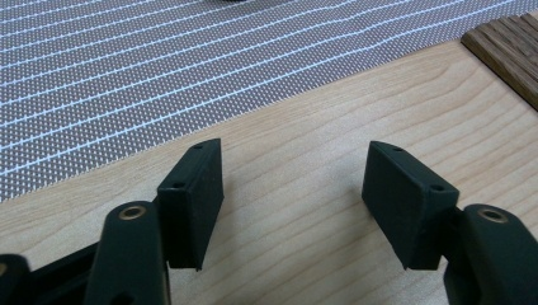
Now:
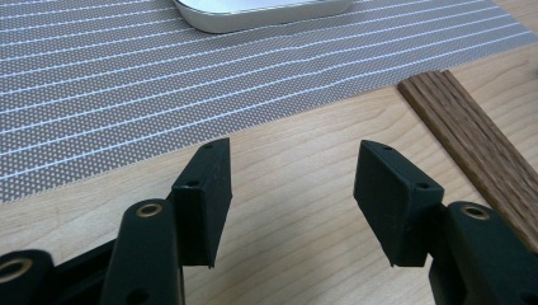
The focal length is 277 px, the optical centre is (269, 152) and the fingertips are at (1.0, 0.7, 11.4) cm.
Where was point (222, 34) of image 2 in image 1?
[245, 1]
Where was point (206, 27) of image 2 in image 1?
out of view
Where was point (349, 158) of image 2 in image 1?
[408, 127]
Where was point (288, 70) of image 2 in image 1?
[324, 32]
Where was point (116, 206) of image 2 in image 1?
[133, 196]
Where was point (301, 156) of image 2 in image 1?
[349, 129]
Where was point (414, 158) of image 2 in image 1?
[493, 124]
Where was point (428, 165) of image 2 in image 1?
[514, 131]
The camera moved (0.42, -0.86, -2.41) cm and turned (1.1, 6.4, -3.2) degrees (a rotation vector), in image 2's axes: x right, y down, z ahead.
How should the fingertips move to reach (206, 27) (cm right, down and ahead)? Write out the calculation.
In image 1: out of view, so can't triangulate
Estimated depth ~ 18.0 cm
Right of the camera = (x - centre x) * depth / focal length = (206 - 269) * 18.0 / 277 = -4.1 cm
Down from the camera = (y - centre y) * depth / focal length = (27 - 152) * 18.0 / 277 = -8.1 cm
Offset = (right, down, depth) - fingertips = (-4.1, -8.1, 18.0) - (1.0, 0.7, 11.4) = (-5.1, -8.8, 6.6) cm
Between the fingers? no
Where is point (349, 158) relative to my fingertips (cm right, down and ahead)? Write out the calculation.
In image 1: (408, 127)
Lens distortion: small
Corrected for the turn = (408, 127) rotated by (-1.1, -6.4, 3.2) degrees = (372, 140)
Disparity in x = 372 - 349 = 23 px
Pixels from centre = 372 - 269 = 103 px
Depth = (focal length * move right - pixels from centre * move ahead) / disparity = (277 * 0.42 - 103 * (-2.41)) / 23 = (116.34 - (-248.23)) / 23 = 364.57 / 23 = 15.9 cm
Right of the camera = (x - centre x) * depth / focal length = (349 - 269) * 15.9 / 277 = 4.6 cm
Down from the camera = (y - centre y) * depth / focal length = (158 - 152) * 15.9 / 277 = 0.3 cm
Offset = (right, down, depth) - fingertips = (4.6, 0.3, 15.9) - (1.0, 0.7, 11.4) = (3.6, -0.4, 4.5) cm
Between the fingers? no
